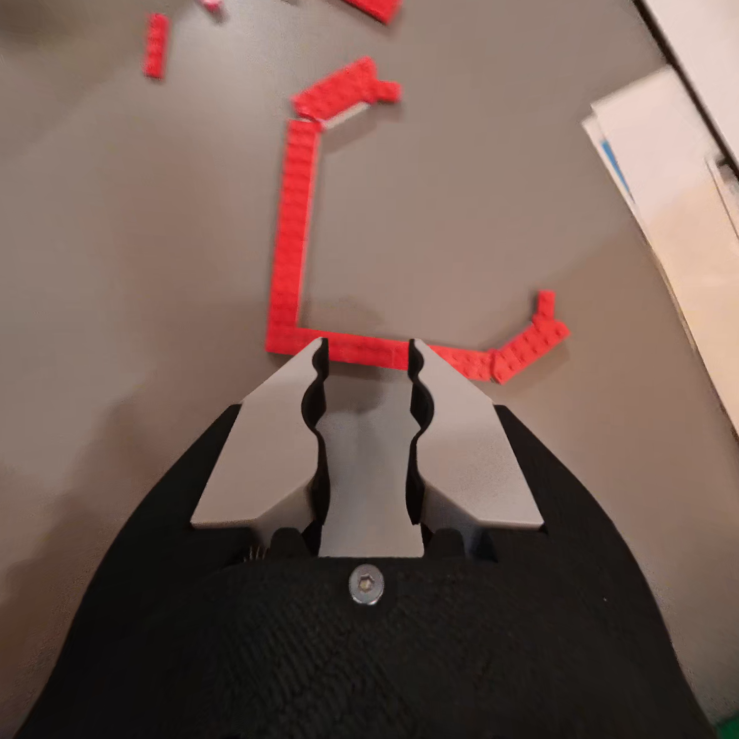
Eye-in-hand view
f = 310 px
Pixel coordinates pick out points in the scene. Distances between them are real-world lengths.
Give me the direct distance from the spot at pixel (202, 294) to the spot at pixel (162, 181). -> ~0.068 meters
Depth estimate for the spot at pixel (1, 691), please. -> 0.191 meters from the camera.
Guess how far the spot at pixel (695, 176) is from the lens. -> Its depth is about 0.176 meters.
